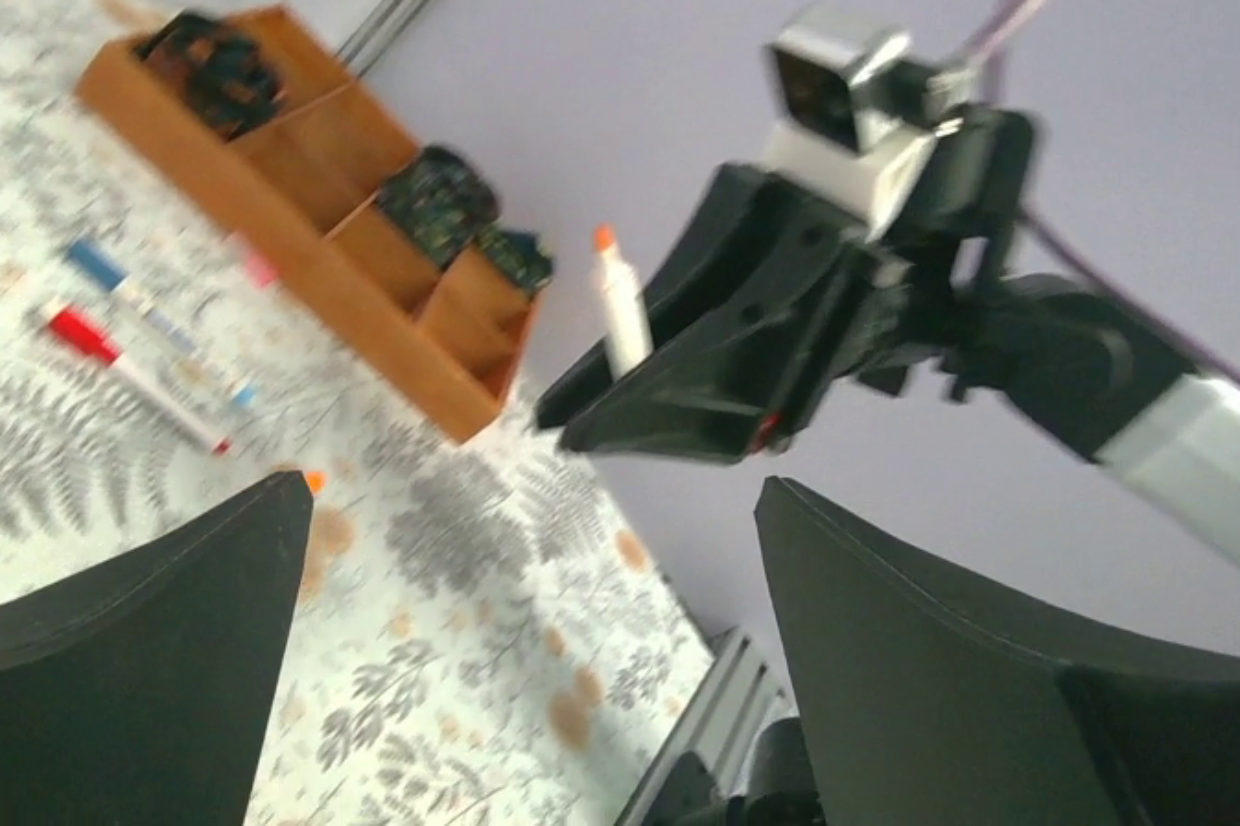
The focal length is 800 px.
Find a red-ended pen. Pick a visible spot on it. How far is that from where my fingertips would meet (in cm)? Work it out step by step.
Where the fingertips would meet: pixel (537, 492), depth ≈ 14.9 cm
Red-ended pen: pixel (65, 319), depth ≈ 38.7 cm
Forward = object depth - fingertip depth = 38.7 - 14.9 = 23.8 cm
Right of the fingertips ≈ -23.7 cm
Down from the fingertips ≈ -5.4 cm
Straight-line distance = √(forward² + right² + down²) = √(23.8² + (-23.7)² + (-5.4)²) = 34.0 cm
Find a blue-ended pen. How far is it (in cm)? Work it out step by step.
Location: (87, 255)
Edge pixels: (72, 242), (251, 401)
Apparent size = √((251 - 72)² + (401 - 242)²) = 239 px
True size ≈ 12.6 cm
Distance = focal length · true size / apparent size = 800 · 12.6 / 239 = 42.2 cm
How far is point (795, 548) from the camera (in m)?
0.129
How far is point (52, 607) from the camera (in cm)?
8.5
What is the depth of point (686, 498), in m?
0.793
